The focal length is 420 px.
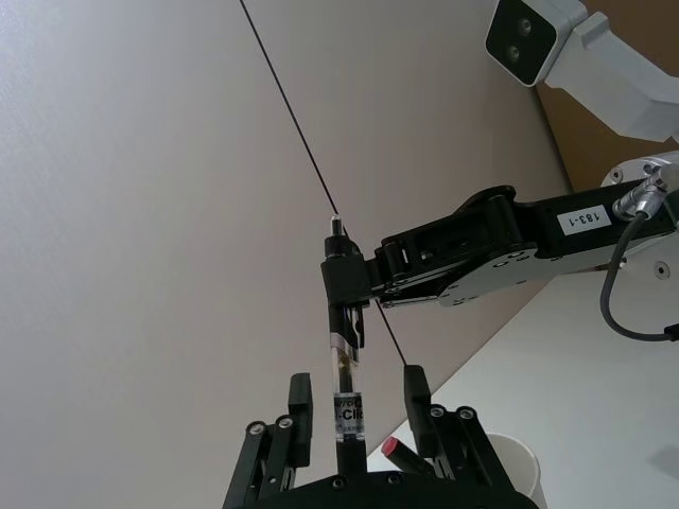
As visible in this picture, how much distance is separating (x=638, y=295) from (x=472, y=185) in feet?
1.027

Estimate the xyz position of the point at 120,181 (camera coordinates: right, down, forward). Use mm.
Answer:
(-225, -68, 423)

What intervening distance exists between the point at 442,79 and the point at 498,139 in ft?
0.535

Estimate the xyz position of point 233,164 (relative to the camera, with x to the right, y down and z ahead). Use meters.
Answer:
(-0.127, -0.098, 0.493)

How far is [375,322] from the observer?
1.876ft

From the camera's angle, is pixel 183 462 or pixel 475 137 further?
pixel 475 137

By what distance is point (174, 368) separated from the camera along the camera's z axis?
1.388 ft

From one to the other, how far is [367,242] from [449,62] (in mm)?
392

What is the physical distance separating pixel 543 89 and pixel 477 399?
0.631 m

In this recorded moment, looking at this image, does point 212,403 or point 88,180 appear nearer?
point 88,180

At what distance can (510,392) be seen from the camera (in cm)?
54.0

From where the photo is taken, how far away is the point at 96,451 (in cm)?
37.6

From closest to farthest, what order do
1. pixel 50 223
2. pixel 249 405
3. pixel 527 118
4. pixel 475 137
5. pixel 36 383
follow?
pixel 36 383, pixel 50 223, pixel 249 405, pixel 475 137, pixel 527 118

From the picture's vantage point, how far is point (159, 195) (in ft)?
1.448

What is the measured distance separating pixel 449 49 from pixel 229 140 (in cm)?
47.1

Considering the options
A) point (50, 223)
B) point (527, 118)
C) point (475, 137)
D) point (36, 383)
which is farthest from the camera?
point (527, 118)

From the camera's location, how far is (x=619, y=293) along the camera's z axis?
0.685 metres

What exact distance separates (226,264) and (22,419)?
22.4cm

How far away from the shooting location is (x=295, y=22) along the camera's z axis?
0.570 meters

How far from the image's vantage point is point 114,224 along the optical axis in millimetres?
414

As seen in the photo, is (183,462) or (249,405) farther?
(249,405)

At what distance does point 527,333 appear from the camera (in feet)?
2.191

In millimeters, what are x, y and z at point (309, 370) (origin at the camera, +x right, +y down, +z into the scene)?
(-39, 148, 506)
